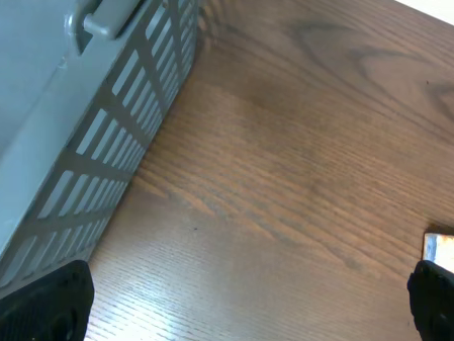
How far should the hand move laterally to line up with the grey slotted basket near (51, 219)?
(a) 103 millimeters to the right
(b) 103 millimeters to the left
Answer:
b
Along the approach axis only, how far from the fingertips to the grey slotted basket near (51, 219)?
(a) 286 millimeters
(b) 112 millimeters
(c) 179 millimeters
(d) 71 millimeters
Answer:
d
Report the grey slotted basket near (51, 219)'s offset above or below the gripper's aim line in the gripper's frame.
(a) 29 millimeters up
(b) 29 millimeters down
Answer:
b
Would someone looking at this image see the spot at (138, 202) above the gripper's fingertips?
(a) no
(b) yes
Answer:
b
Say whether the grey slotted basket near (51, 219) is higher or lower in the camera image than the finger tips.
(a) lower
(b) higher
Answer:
b
